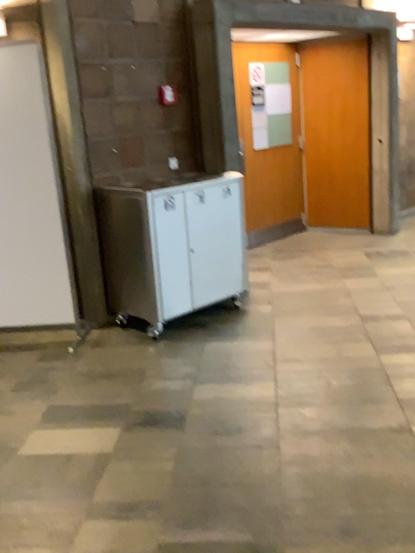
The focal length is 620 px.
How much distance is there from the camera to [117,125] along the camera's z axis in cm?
439

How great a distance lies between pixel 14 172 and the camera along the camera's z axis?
3.98m

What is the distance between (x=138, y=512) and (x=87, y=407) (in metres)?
0.99

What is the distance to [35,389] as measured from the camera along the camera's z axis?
359 cm

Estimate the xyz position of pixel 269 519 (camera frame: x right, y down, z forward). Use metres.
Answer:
(0.23, 0.90, 2.33)

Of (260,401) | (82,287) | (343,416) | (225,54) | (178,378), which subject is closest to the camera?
(343,416)

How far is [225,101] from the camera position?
4767mm

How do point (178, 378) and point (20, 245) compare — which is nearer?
point (178, 378)

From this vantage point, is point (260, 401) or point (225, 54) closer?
point (260, 401)

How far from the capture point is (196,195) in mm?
4205

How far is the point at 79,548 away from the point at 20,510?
38 cm

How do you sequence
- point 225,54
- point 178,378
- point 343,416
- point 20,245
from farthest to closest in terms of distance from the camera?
point 225,54
point 20,245
point 178,378
point 343,416

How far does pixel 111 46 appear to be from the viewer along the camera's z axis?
4258 millimetres

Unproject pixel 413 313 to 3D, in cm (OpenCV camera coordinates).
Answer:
(143, 26, 430)

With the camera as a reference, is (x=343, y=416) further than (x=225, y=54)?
No

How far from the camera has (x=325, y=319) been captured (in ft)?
14.2

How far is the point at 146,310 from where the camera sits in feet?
13.7

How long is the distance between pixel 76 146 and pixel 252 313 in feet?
5.63

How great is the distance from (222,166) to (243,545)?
3244 mm

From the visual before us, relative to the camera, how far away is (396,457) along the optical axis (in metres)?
2.65

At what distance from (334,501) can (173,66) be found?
341 cm

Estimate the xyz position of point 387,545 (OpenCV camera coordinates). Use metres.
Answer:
(0.62, 0.92, 2.15)

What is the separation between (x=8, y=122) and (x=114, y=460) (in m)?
2.25
